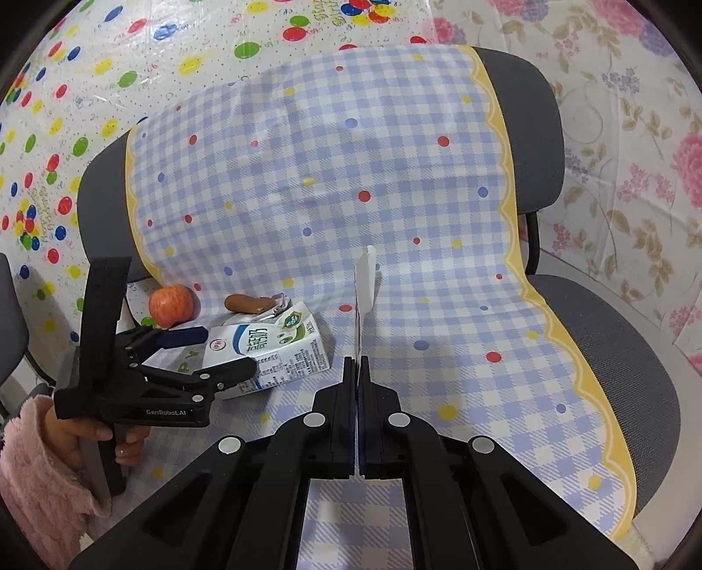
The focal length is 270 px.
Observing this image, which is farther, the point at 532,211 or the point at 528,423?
the point at 532,211

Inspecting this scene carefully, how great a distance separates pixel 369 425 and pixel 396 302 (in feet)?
0.843

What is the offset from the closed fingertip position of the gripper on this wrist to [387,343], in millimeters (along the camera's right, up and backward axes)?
(33, -8, -139)

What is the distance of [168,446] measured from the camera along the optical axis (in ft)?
0.588

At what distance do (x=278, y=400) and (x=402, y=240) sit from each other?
0.254 metres

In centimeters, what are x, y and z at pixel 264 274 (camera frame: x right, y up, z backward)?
(-13.0, 3.5, -37.8)

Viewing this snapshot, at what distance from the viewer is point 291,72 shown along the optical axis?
0.271 metres

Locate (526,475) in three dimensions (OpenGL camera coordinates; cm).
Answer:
(4.5, -4.6, -4.8)

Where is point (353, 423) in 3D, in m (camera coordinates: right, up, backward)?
(0.000, -0.041, -0.083)

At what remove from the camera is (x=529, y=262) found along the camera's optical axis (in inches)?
14.37

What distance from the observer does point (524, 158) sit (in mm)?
282

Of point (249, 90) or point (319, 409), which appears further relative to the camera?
point (249, 90)

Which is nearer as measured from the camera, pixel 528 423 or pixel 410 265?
pixel 528 423

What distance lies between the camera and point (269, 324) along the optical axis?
0.810 feet

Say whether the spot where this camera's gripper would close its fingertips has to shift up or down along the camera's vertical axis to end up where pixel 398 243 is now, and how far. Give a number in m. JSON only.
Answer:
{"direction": "up", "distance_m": 0.112}

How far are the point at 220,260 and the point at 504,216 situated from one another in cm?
41.3

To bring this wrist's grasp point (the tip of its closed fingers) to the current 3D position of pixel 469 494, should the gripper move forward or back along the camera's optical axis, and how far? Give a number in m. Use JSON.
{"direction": "back", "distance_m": 0.075}

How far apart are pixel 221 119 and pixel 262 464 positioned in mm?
389

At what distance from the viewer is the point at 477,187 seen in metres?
0.311

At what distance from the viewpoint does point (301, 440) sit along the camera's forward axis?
69 millimetres

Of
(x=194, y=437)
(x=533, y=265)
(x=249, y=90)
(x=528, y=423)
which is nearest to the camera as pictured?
(x=528, y=423)

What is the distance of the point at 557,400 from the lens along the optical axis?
0.169m

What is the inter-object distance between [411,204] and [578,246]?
1.183 ft

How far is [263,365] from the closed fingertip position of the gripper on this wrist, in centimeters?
11.3

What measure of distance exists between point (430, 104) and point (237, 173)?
0.270 meters

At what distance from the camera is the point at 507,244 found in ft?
1.097

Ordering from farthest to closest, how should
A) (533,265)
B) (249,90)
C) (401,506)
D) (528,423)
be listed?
(533,265), (249,90), (528,423), (401,506)
